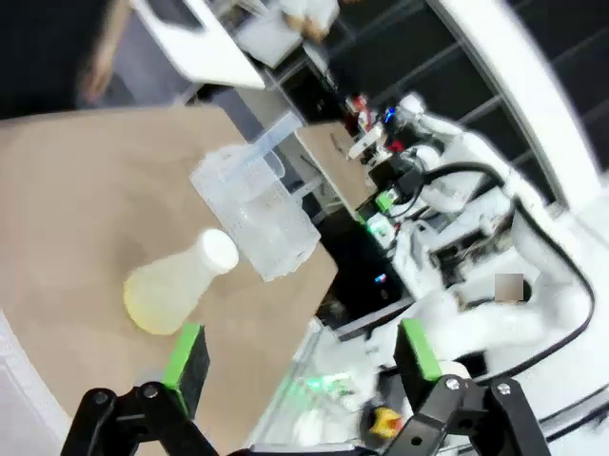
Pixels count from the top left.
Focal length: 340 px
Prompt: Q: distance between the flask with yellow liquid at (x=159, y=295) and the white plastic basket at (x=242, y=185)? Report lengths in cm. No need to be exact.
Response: ~47 centimeters.

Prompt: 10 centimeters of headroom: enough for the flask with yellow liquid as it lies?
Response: Nope.

